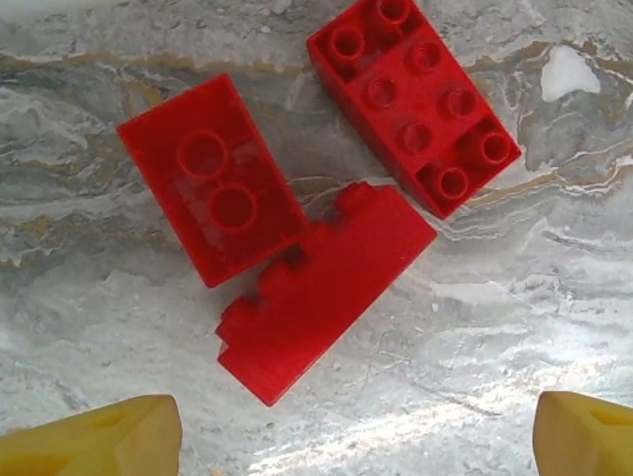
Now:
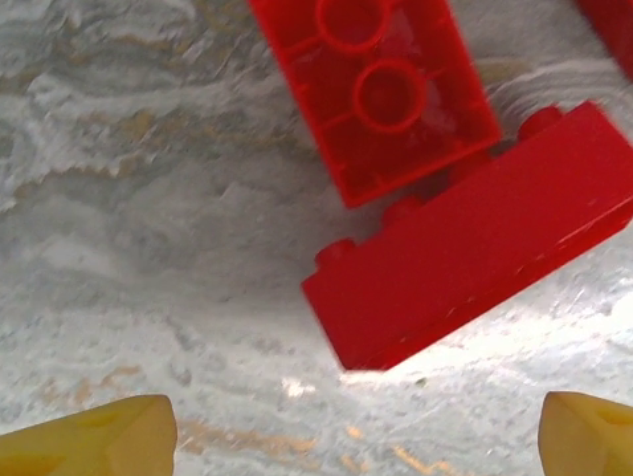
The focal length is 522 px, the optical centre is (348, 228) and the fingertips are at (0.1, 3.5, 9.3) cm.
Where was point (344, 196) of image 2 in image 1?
[205, 278]
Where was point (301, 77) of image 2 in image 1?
[168, 196]
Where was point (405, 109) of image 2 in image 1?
[245, 215]
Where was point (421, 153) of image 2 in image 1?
[257, 245]
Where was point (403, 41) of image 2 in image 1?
[239, 171]
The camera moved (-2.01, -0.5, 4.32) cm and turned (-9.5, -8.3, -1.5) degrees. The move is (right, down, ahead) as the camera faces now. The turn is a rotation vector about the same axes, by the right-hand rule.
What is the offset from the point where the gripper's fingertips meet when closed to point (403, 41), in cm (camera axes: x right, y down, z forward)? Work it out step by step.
Match in image 1: (239, 171)
Lens distortion: small
Without the rotation = (239, 171) rotated by (9.5, 8.3, 1.5) degrees = (317, 81)
Parallax in x = 317 - 403 = -86 px
Pixels from centre = 317 - 348 = -31 px
Depth = (focal length * move right - pixels from centre * move ahead) / parallax = (522 * (-2.01) - (-31) * 4.32) / (-86) = (-1049.22 - (-133.92)) / (-86) = -915.3 / (-86) = 10.6 cm
Right of the camera = (x - centre x) * depth / focal length = (403 - 348) * 10.6 / 522 = 1.1 cm
Down from the camera = (y - centre y) * depth / focal length = (41 - 228) * 10.6 / 522 = -3.8 cm
From the fingertips = (right, down, depth) - fingertips = (1.1, -3.8, 10.6) - (0.1, 3.5, 9.3) = (1.0, -7.3, 1.3) cm
Is that point where the fingertips would close? no
